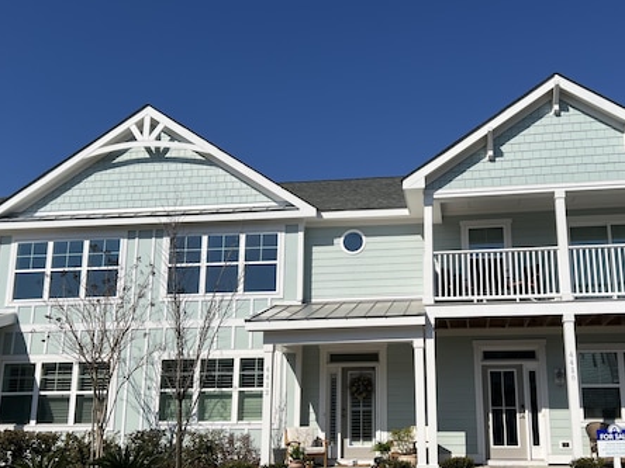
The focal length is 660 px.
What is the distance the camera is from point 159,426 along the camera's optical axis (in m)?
15.6

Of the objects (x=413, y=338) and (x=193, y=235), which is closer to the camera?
(x=413, y=338)

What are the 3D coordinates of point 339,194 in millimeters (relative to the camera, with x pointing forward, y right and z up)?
(17867, 756, 1059)

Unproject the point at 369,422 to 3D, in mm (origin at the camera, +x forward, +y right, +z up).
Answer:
(14952, 1321, -4380)

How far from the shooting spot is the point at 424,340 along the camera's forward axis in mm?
13290

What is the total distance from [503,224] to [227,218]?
680 centimetres

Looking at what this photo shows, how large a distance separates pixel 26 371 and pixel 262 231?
6.86 meters

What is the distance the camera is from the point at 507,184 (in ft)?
47.0

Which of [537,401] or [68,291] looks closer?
[537,401]

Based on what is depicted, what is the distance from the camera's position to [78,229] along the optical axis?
692 inches

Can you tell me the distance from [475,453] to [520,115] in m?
7.67

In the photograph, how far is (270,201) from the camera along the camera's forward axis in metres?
16.9

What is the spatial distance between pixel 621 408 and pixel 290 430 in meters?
7.37

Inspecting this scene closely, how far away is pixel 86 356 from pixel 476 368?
8972 millimetres

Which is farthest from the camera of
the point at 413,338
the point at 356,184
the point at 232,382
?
the point at 356,184

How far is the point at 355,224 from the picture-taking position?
54.2 feet

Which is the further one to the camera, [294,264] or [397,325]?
[294,264]

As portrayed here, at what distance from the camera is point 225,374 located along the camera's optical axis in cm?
1573

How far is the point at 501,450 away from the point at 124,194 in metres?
11.5

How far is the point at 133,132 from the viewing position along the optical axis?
711 inches

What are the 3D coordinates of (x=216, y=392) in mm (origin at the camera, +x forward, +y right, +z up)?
(15624, -2282, -3785)

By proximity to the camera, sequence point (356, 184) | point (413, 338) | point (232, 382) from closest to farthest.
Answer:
point (413, 338) → point (232, 382) → point (356, 184)

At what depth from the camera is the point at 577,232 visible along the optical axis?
15.3 metres
